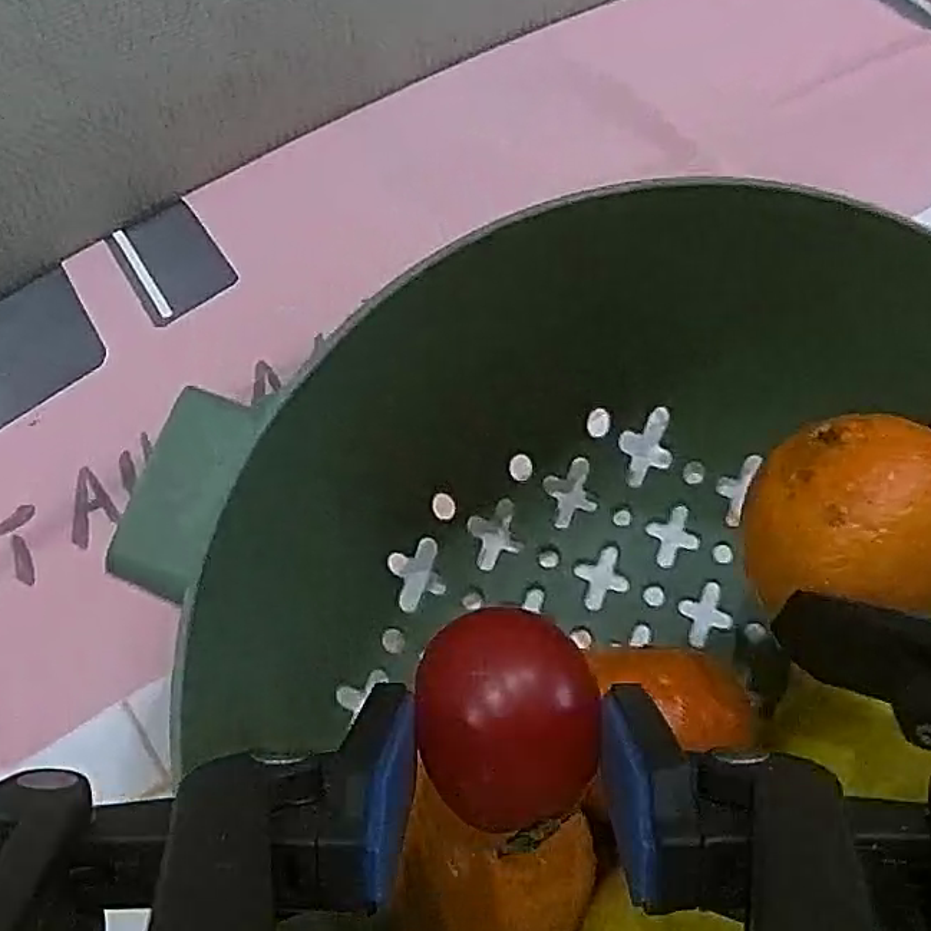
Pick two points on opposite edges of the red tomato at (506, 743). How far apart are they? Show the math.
True size ≈ 3.2 cm
Endpoints: (506, 608), (506, 832)
Apparent size = 832 − 608 = 224 px
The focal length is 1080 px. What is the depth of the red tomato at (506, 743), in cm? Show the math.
Depth = focal length × true size ÷ apparent size = 1080 × 3.2 ÷ 224 = 15.4 cm
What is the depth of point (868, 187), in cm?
28.7
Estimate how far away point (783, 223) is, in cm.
19.7
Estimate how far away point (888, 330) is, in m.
0.213
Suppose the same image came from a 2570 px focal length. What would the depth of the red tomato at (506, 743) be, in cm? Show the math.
Depth = focal length × true size ÷ apparent size = 2570 × 3.2 ÷ 224 = 36.7 cm
